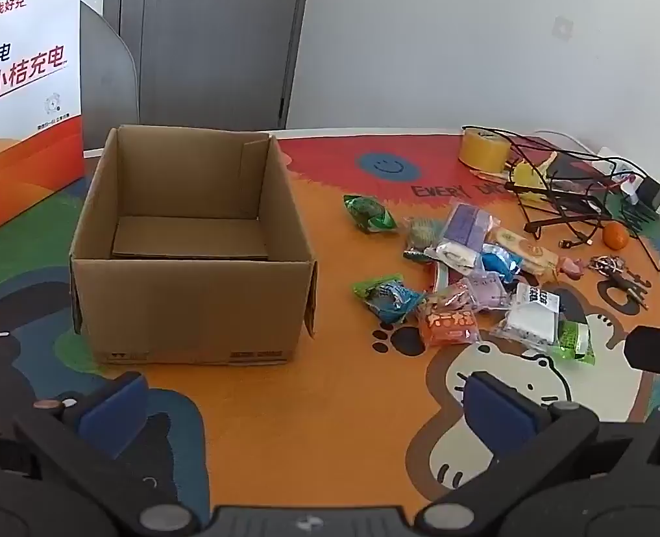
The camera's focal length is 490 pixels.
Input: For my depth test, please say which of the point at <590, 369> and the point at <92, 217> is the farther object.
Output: point at <590, 369>
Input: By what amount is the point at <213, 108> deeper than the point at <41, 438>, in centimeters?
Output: 197.6
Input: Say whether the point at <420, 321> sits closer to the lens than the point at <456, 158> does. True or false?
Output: true
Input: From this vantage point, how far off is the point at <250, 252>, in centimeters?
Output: 44.3
